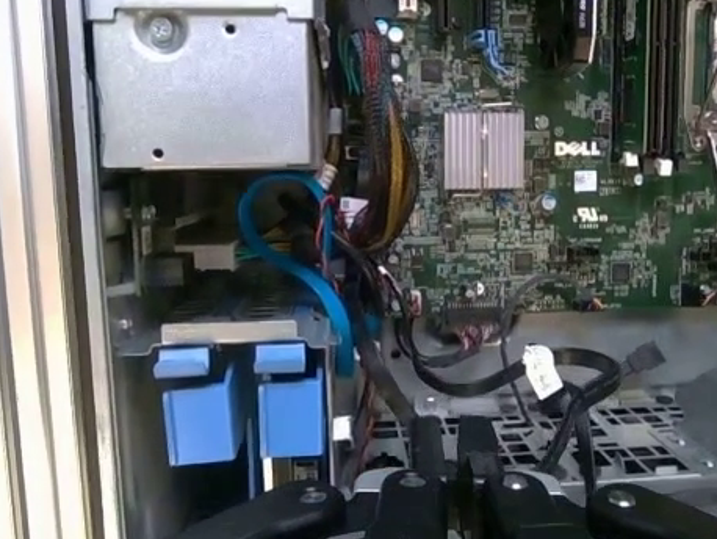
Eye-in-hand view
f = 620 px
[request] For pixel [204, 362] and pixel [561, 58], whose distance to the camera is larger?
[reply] pixel [561, 58]
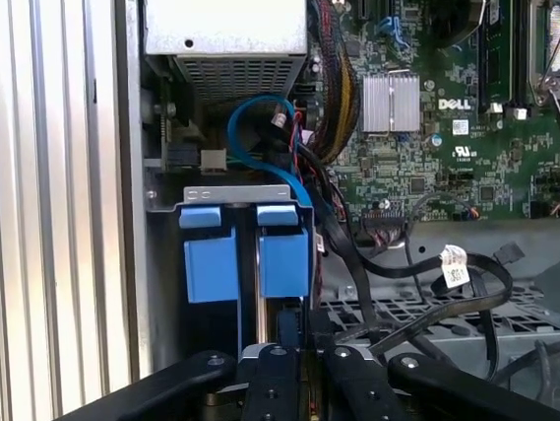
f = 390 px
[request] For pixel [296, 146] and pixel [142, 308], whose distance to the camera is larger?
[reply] pixel [296, 146]
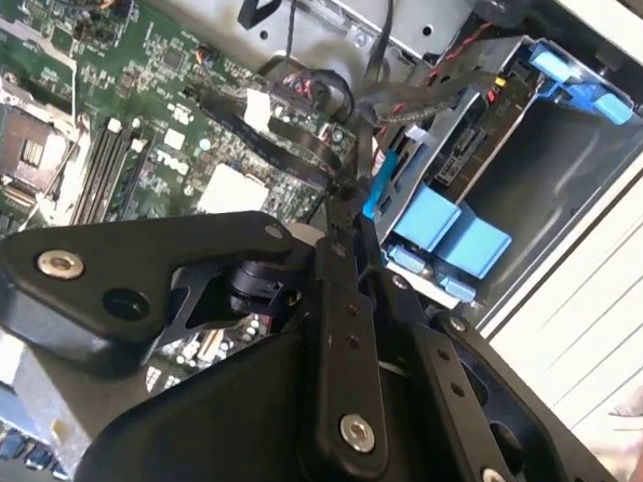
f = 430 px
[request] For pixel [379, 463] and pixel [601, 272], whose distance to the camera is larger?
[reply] pixel [601, 272]
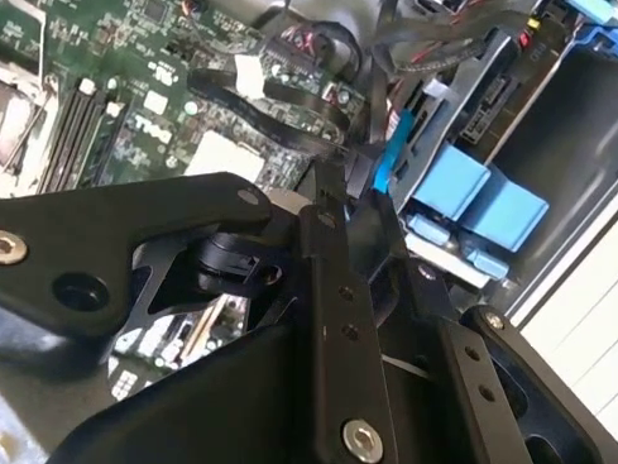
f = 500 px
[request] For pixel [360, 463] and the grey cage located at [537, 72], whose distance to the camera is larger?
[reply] the grey cage located at [537, 72]
